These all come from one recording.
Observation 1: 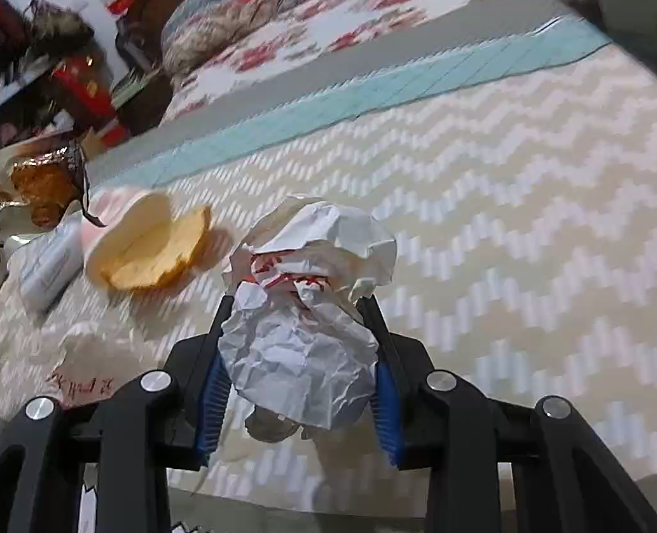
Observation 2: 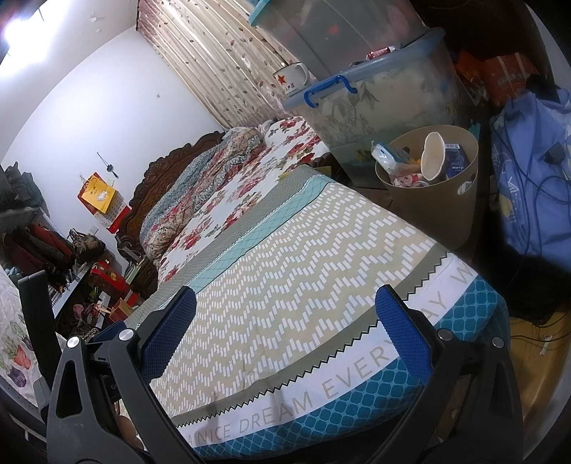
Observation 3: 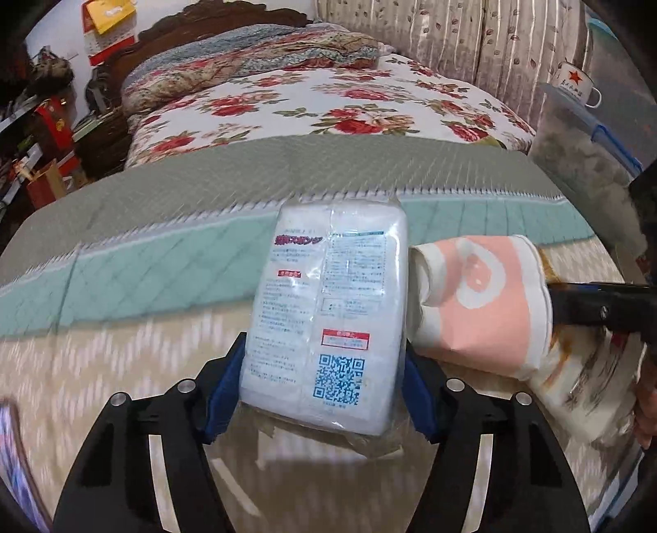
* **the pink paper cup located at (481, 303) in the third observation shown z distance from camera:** 10 cm
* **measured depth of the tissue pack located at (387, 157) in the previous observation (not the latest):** 35 cm
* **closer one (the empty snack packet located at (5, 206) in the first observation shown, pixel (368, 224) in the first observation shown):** Pixel (368, 224) in the first observation shown
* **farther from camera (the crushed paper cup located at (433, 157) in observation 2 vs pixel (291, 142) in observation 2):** Pixel (291, 142) in observation 2
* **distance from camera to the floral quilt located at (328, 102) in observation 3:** 56 cm
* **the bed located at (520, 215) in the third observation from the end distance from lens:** 17 cm
